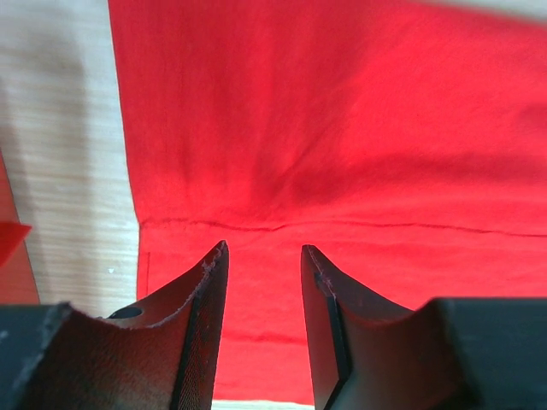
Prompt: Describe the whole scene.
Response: A large piece of bright red fabric with a few creases lies across a pale, wood-grained surface. The two dark fingers of a gripper reach in from the bottom edge. Part of a reddish-orange object can be seen at the left edge.

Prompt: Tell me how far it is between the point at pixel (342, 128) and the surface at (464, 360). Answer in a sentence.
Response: Between the point at pixel (342, 128) and the surface at (464, 360), the distance is 13.1 cm.

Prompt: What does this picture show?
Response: It shows a gripper's dark fingers above a red cloth spread on a light surface with a wood-like grain.

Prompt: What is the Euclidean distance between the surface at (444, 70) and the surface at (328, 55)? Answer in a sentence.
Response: As the crow flies, the surface at (444, 70) to the surface at (328, 55) is 4.9 cm.

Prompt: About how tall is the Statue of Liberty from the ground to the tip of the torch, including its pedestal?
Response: It is about 93 metres (305 feet) tall.

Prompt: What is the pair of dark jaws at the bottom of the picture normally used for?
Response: Gripping and picking things up

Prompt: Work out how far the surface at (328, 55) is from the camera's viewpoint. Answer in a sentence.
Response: The picture puts the surface at (328, 55) at a depth of 13.4 cm.

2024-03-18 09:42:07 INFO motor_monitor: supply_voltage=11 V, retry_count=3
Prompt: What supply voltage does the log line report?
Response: 11 V

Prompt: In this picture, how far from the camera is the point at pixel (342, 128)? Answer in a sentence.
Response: Looking through the camera, the point at pixel (342, 128) is about 15.4 cm away.

